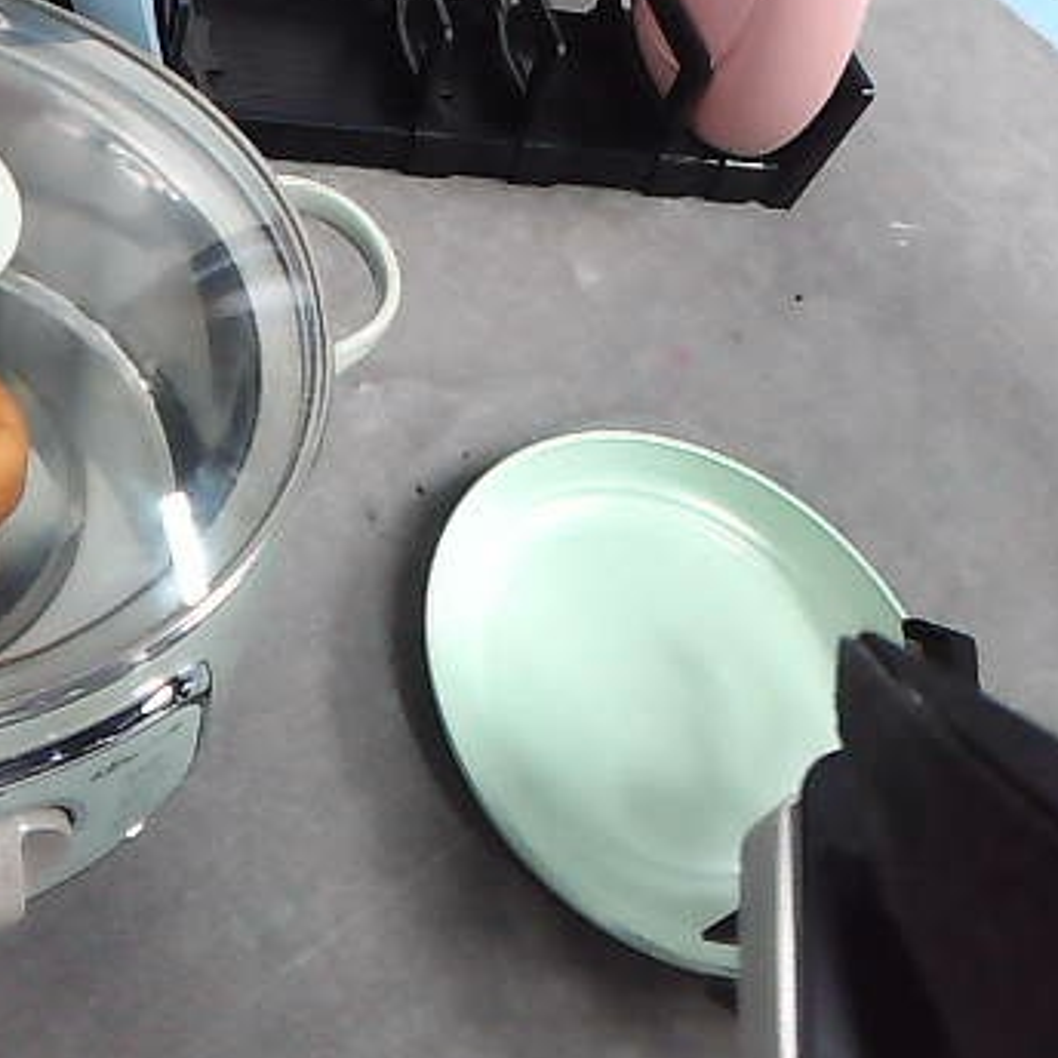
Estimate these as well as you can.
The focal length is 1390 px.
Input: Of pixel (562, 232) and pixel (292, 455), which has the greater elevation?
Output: pixel (292, 455)
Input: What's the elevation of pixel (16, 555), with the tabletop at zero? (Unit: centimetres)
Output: approx. 2.7 centimeters
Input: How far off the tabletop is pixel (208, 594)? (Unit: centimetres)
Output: approx. 13.6 centimeters
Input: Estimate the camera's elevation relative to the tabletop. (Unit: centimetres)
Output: approx. 41.7 centimeters
